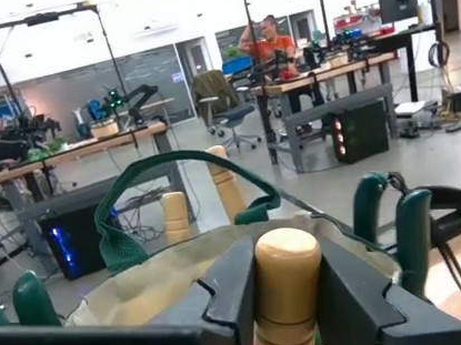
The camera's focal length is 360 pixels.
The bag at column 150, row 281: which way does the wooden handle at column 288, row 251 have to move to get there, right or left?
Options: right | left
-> left
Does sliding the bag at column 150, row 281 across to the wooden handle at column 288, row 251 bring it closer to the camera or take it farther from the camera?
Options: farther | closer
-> closer
